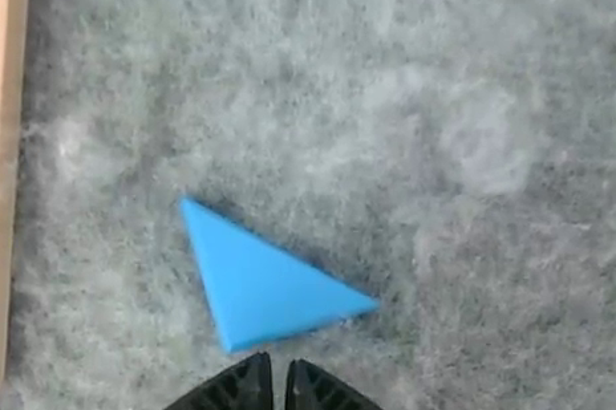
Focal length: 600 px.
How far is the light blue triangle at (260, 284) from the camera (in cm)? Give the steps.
True size: about 2.4 cm
Edge pixels: (225, 351), (281, 248)
Size in pixels = sqrt((281 - 225)^2 + (351 - 248)^2) = 117 px
Distance = focal length * true size / size in pixels = 600 * 2.4 / 117 = 12.3 cm
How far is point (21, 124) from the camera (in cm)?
12.6
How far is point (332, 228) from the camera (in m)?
0.133
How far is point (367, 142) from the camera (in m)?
0.131
